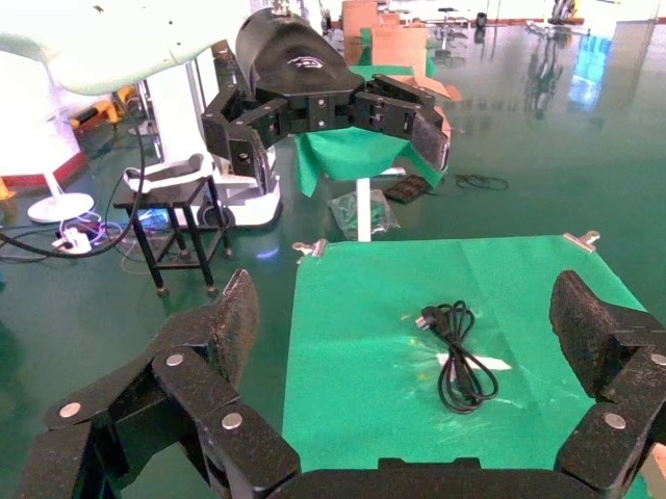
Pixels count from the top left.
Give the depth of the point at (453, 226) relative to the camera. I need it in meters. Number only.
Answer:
2.236
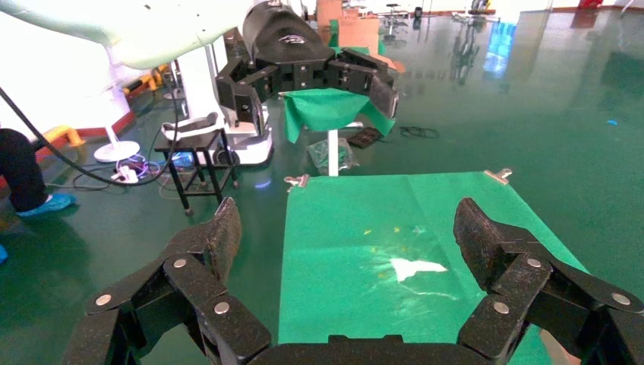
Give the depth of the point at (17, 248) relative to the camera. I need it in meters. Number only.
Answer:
1.735
